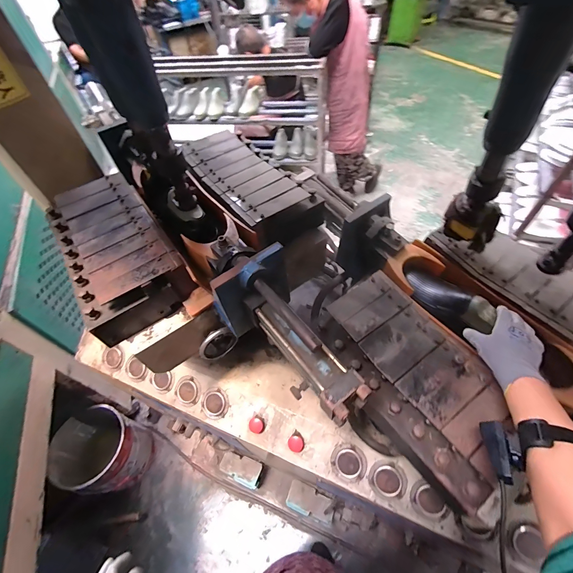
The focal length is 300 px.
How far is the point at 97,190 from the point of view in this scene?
0.749 meters

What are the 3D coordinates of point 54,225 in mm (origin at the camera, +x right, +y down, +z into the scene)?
(-559, -148, 716)

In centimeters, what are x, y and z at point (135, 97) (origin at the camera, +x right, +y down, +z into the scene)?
(-27.0, -33.7, 52.8)

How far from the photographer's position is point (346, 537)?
48.75 inches

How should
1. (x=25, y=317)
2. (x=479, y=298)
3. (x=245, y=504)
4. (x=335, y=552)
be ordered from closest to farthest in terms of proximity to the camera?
1. (x=479, y=298)
2. (x=25, y=317)
3. (x=335, y=552)
4. (x=245, y=504)

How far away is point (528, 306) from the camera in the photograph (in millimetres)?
610

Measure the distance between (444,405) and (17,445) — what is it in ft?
3.515

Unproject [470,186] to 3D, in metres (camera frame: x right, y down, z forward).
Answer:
(0.353, -0.192, 0.565)

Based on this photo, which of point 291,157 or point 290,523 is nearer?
point 290,523

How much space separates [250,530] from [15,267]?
141.8cm

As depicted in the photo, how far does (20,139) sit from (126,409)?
49.37 inches

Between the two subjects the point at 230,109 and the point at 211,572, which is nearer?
the point at 211,572

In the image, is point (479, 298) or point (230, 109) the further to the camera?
point (230, 109)

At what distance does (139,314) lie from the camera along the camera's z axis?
61.2 cm

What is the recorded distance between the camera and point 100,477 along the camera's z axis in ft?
3.849

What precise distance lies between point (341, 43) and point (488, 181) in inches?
64.97

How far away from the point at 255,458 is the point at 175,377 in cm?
59.4

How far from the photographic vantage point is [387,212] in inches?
30.07

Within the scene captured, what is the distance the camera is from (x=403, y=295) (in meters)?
0.638

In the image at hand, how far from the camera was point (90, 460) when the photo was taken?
4.422 ft

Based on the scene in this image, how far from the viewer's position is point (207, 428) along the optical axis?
117.1 centimetres

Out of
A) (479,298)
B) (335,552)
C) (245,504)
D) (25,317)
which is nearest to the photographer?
(479,298)

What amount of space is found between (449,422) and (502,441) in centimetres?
10.5
